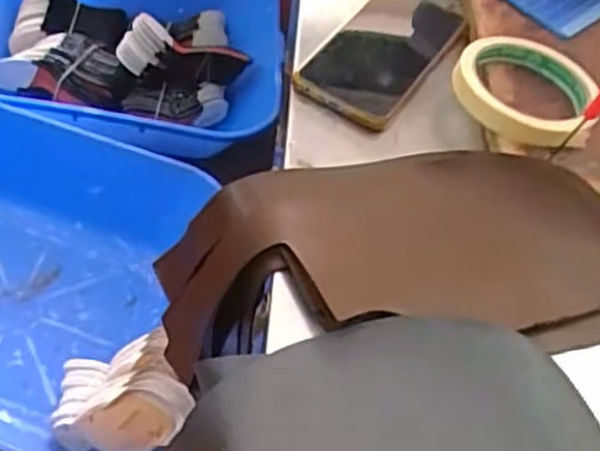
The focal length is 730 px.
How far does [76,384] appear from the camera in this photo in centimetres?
101.6

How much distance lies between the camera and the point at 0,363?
1069 mm

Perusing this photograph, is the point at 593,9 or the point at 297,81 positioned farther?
the point at 593,9

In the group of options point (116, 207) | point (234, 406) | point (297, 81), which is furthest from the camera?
point (116, 207)

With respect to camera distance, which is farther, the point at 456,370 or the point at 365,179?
the point at 365,179

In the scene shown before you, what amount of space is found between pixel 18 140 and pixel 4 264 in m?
0.221

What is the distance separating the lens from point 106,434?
0.889 m

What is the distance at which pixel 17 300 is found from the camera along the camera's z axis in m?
1.126

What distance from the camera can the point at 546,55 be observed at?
0.573m

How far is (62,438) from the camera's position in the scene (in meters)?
1.001

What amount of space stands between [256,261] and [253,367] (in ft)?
0.238

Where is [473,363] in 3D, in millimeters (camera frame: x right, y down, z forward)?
(84, 70, 425)

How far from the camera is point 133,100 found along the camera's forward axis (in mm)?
1460

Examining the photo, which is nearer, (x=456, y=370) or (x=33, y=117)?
(x=456, y=370)

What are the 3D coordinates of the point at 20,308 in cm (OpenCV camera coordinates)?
(-44.8, 13.9, 112.7)

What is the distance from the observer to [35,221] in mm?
1233

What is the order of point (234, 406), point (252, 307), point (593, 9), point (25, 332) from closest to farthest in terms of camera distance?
point (234, 406) → point (252, 307) → point (593, 9) → point (25, 332)

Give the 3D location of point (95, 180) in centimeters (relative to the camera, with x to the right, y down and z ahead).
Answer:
(-34.9, -7.3, 120.9)

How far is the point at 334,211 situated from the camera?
18.09 inches

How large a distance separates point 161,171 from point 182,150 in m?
0.090

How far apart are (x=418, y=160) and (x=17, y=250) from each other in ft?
3.012

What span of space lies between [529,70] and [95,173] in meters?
0.803

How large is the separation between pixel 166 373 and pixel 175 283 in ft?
1.333
